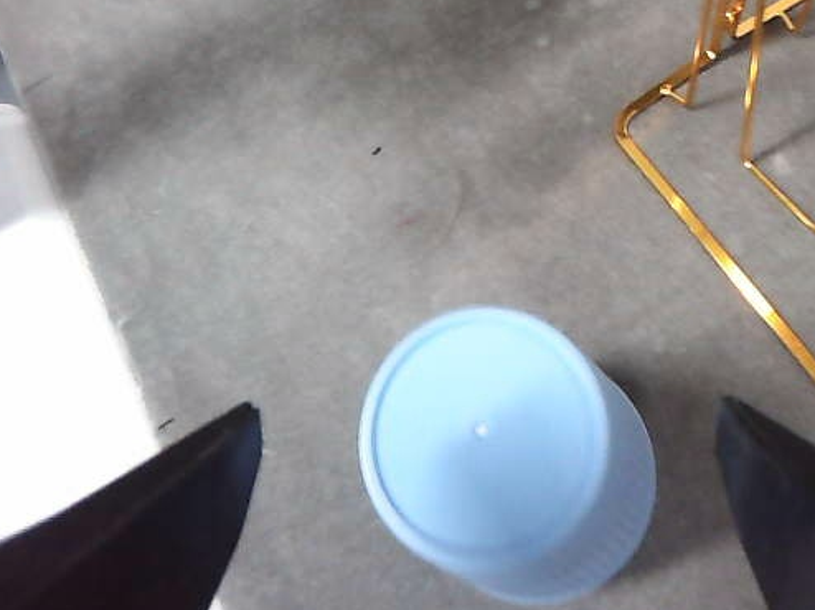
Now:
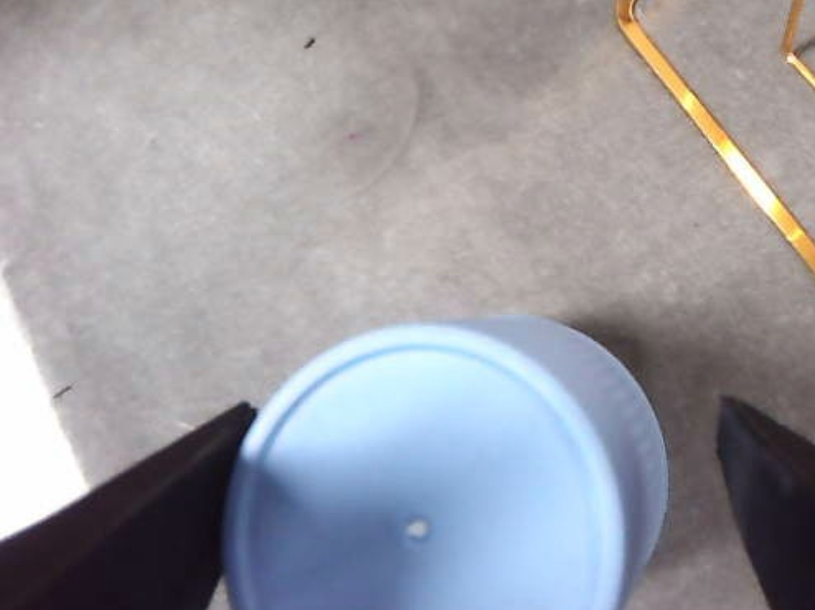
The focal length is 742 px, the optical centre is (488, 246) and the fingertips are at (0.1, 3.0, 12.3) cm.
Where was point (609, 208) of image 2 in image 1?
[611, 277]
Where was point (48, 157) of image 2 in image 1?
[163, 237]
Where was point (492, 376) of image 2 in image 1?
[523, 339]
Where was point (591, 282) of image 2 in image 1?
[597, 336]
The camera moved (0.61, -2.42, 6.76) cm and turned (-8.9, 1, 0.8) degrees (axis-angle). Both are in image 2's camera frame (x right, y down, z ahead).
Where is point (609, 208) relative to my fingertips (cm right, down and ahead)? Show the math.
In image 1: (611, 277)
Lens distortion: small
Without the rotation = (611, 277) rotated by (8.9, -1, -0.8) degrees = (598, 160)
Parallax in y = 160 - 208 = -48 px
Pixels from centre = 160 - 246 = -86 px
Depth = (focal length * move down - pixels from centre * move ahead) / parallax = (742 * (-2.42) - (-86) * 6.76) / (-48) = (-1795.64 - (-581.36)) / (-48) = -1214.28 / (-48) = 25.3 cm
Right of the camera = (x - centre x) * depth / focal length = (609 - 488) * 25.3 / 742 = 4.1 cm
Down from the camera = (y - centre y) * depth / focal length = (208 - 246) * 25.3 / 742 = -1.3 cm
From the fingertips = (right, down, depth) - fingertips = (4.1, -1.3, 25.3) - (0.1, 3.0, 12.3) = (4.0, -4.3, 13.0) cm
Would closing now pinch that exact spot? no
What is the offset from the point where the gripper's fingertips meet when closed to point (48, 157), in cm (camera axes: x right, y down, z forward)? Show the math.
In image 1: (163, 237)
Lens distortion: small
Without the rotation = (163, 237) rotated by (8.9, -1, -0.8) degrees = (142, 125)
Parallax in x = 142 - 48 = 94 px
Pixels from centre = 142 - 488 = -346 px
Depth = (focal length * move right - pixels from centre * move ahead) / parallax = (742 * 0.61 - (-346) * 6.76) / 94 = (452.62 - (-2338.96)) / 94 = 2791.58 / 94 = 29.7 cm
Right of the camera = (x - centre x) * depth / focal length = (48 - 488) * 29.7 / 742 = -17.6 cm
Down from the camera = (y - centre y) * depth / focal length = (157 - 246) * 29.7 / 742 = -3.6 cm
From the fingertips = (right, down, depth) - fingertips = (-17.6, -3.6, 29.7) - (0.1, 3.0, 12.3) = (-17.7, -6.6, 17.4) cm
Would closing now pinch that exact spot? no
